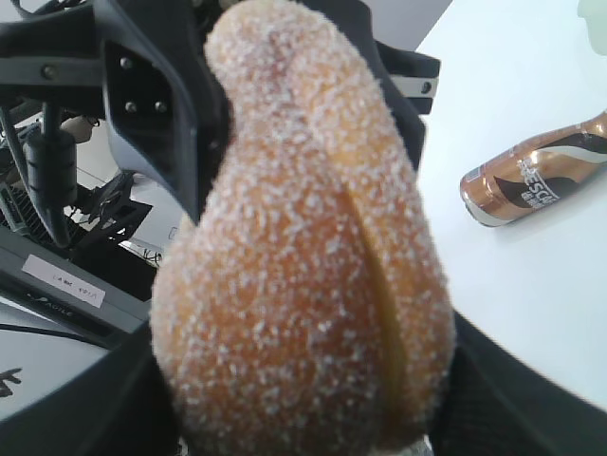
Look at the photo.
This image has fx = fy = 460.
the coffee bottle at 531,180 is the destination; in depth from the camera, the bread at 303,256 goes farther
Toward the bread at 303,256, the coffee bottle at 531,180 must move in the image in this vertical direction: down.
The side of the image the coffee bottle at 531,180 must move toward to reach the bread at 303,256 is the left.
